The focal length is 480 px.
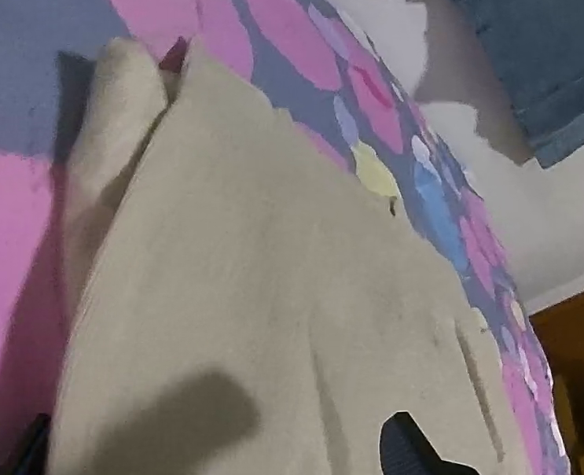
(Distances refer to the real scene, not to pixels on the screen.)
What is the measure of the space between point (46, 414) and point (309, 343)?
108mm

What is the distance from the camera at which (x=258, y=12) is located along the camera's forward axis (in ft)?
1.19

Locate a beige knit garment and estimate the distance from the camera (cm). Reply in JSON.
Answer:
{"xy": [260, 319], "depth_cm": 16.1}

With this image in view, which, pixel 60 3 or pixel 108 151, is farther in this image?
pixel 60 3

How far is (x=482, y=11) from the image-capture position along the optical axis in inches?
28.46

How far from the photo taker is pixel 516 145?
117.2 centimetres

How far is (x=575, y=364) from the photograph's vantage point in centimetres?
198.4

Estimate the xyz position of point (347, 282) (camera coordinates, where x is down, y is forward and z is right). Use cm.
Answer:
(2.2, 23.6, 2.8)

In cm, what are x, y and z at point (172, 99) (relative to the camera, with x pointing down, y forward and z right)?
(-5.4, 17.5, -4.4)

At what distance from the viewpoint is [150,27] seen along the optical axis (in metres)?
0.22

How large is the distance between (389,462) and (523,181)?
4.626 ft

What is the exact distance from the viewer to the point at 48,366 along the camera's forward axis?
10.1 centimetres

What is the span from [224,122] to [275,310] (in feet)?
0.29

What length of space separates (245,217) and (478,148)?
3.653 feet

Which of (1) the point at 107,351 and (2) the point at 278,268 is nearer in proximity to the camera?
(1) the point at 107,351

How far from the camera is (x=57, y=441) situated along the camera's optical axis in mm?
82

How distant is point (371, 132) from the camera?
1.531 feet

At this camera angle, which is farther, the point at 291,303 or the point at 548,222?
the point at 548,222
